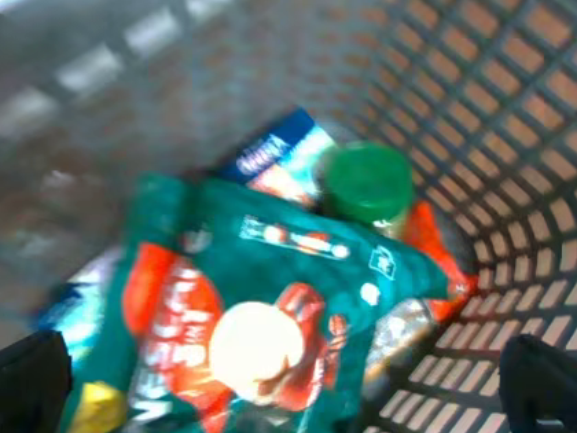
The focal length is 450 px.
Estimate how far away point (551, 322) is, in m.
0.25
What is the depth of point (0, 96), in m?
0.19
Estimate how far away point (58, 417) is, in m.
0.09
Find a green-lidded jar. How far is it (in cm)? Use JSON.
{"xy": [370, 190], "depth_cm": 33.0}
